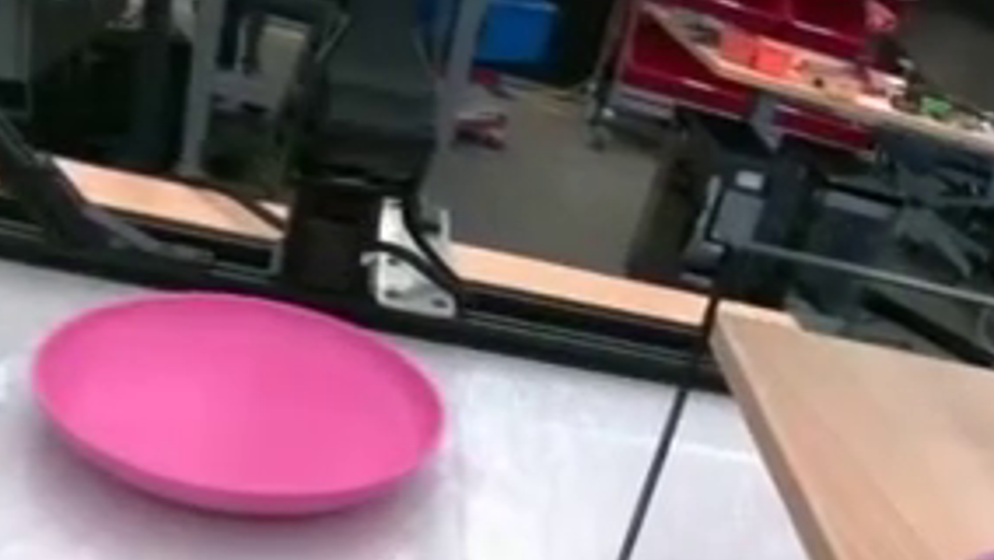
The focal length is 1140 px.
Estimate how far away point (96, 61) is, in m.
2.692
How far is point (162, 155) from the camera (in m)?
2.688
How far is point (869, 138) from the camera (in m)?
3.389
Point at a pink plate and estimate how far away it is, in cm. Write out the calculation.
Pixel: (232, 400)
Opposite edges: (37, 383), (437, 427)
Size in pixels = √((437 - 37)² + (427 - 383)²) = 402 px
True size ≈ 18.2 cm
Distance from the camera = focal length × true size / size in pixels = 1140 × 18.2 / 402 = 51.6 cm
